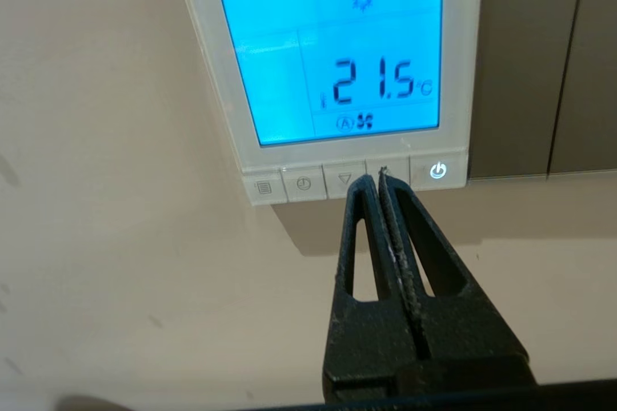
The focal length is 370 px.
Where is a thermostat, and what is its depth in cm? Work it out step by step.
Location: (343, 73)
Opposite edges: (220, 102), (471, 102)
Size in the image = 471 - 220 = 251 px
Actual size: about 8.7 cm
Depth = focal length * actual size / size in the image = 370 * 8.7 / 251 = 12.8 cm
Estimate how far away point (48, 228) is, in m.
0.198
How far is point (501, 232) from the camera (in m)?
0.177
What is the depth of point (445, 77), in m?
0.121
